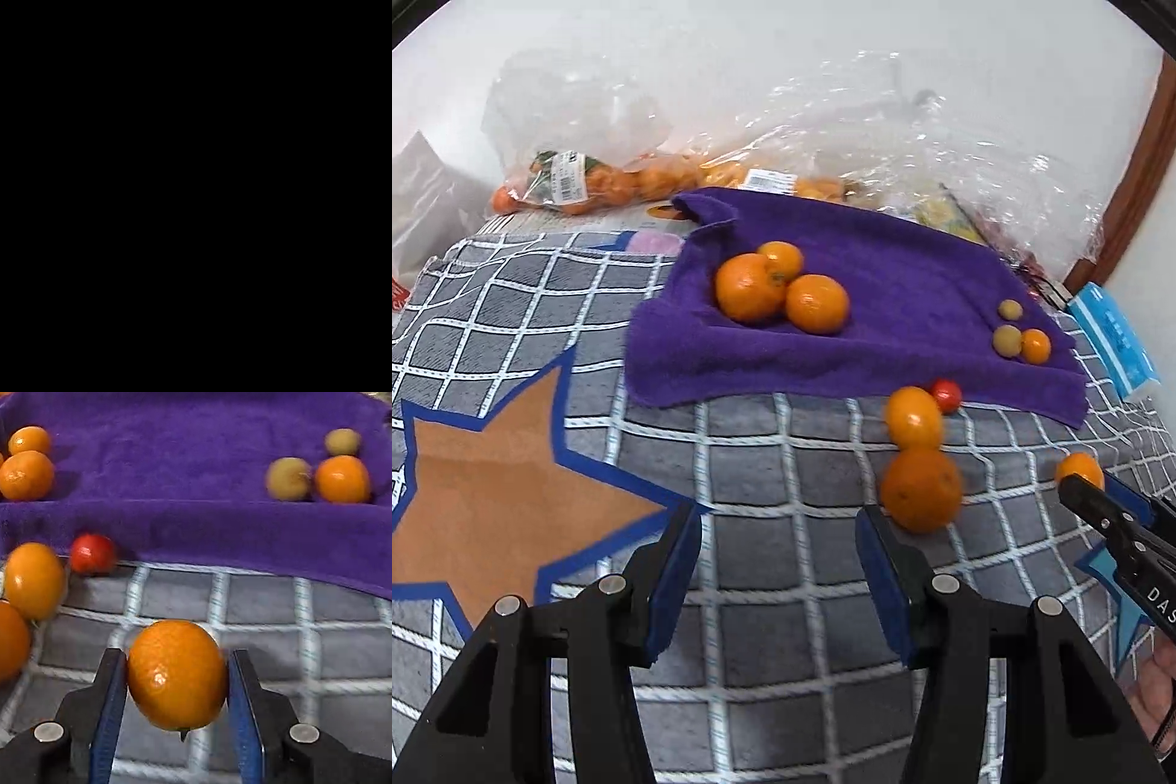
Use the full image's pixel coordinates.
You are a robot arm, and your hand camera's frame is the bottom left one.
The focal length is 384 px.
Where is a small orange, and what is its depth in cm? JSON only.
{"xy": [342, 478], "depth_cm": 20.4}
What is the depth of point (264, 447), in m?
0.28
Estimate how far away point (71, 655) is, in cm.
17.3
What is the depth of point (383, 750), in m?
0.12
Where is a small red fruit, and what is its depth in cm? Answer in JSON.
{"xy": [93, 553], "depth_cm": 19.3}
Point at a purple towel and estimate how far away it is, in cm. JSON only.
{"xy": [182, 439], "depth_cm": 29.7}
